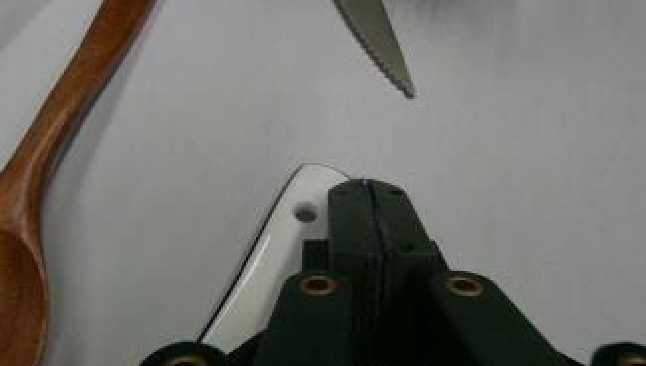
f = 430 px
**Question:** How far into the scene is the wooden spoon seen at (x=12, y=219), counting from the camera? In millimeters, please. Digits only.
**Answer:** 99

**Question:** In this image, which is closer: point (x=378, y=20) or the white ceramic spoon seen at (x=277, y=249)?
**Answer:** white ceramic spoon seen at (x=277, y=249)

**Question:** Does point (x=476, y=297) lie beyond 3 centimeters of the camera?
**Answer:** Yep

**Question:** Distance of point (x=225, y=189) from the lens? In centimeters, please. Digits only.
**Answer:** 11.9

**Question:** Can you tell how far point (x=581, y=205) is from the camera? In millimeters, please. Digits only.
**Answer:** 125

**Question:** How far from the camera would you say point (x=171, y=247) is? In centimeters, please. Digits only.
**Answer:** 11.1

